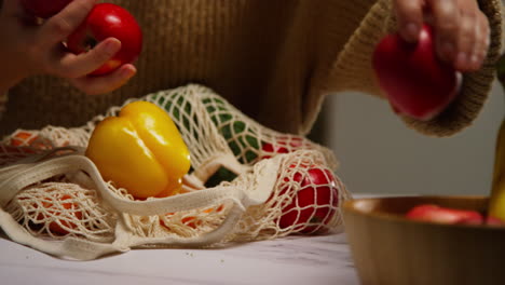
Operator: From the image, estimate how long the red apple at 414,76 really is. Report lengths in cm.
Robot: It comes to about 6.5 cm.
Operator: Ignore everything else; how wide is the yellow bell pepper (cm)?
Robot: 8.6 cm or so.
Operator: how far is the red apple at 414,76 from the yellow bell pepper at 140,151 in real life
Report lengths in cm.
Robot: Approximately 35.2 cm.
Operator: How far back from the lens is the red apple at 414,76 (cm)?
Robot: Its depth is about 63.7 cm.
